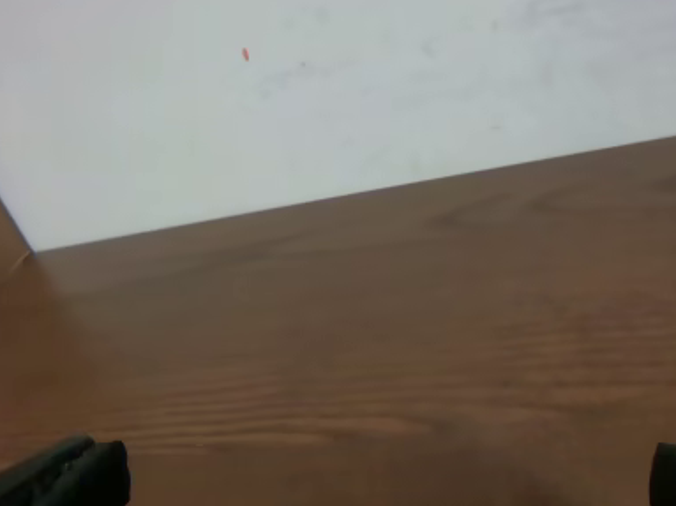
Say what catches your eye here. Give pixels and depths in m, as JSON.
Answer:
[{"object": "white wall", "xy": [353, 71], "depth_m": 0.583}]

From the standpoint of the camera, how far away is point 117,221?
72.2 cm

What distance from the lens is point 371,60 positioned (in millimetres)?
574

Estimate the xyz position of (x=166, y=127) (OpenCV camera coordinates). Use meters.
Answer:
(-0.185, -0.136, 0.650)

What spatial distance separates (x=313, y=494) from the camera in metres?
0.306

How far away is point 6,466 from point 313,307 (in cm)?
23.7

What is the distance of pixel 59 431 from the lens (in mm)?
426

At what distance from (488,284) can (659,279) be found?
0.119 metres

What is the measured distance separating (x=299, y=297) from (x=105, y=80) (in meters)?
0.340

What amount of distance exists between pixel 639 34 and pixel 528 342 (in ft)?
1.139

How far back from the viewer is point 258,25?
0.579 m

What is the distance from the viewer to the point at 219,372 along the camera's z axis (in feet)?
1.405

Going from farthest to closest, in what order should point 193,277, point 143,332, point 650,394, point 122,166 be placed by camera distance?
point 122,166 → point 193,277 → point 143,332 → point 650,394

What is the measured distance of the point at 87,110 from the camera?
25.88 inches

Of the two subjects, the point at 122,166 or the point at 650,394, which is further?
the point at 122,166

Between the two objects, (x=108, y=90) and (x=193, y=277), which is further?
(x=108, y=90)

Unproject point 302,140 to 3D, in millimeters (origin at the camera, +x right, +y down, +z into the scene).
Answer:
(-36, -121, 627)

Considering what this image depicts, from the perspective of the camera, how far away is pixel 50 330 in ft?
1.865
